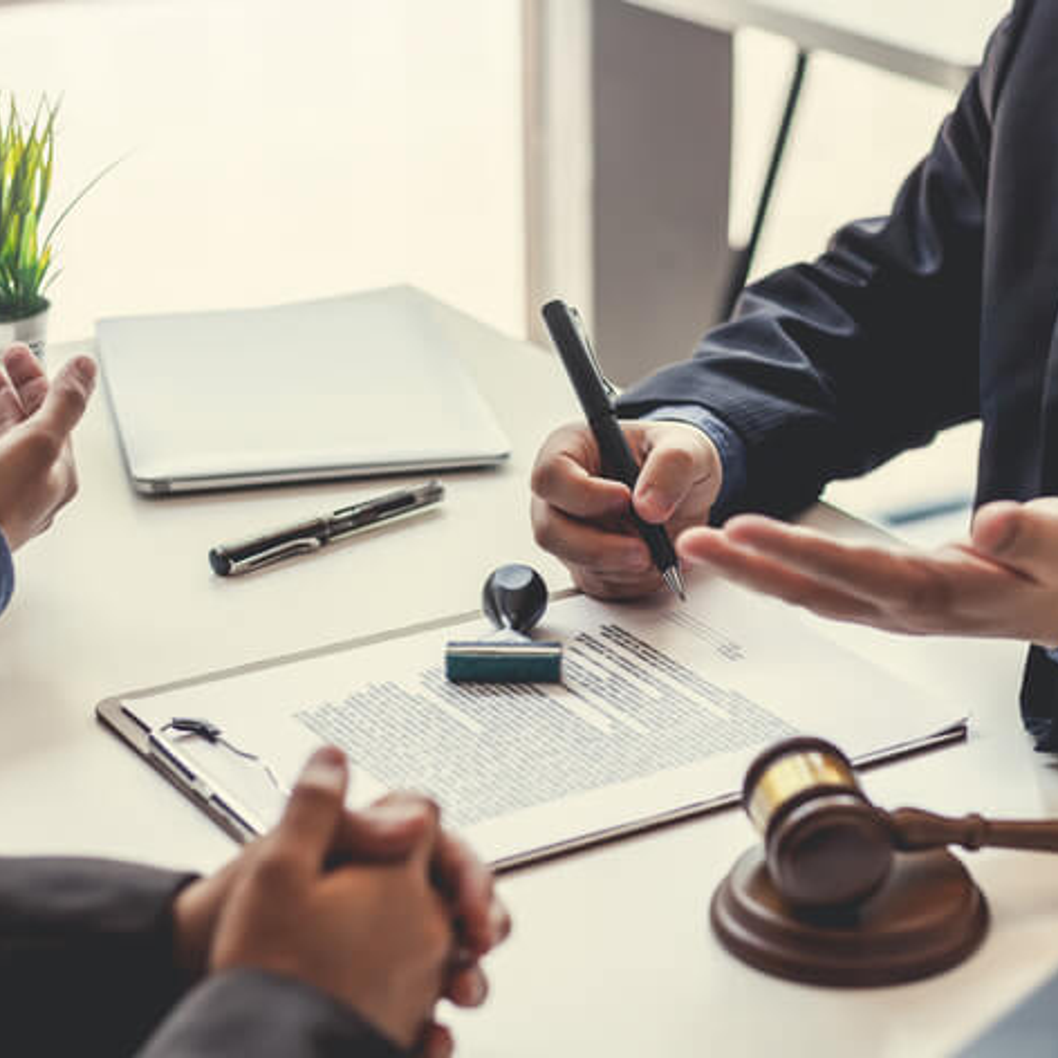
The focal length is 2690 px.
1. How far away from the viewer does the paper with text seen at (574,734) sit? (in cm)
107.0 cm
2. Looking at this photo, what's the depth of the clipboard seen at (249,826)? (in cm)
101.4 cm
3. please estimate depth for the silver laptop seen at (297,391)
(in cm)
143.9 cm
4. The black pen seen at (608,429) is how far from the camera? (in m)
1.257 m
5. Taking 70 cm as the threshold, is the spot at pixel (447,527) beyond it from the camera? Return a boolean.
true
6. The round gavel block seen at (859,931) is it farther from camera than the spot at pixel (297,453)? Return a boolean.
false
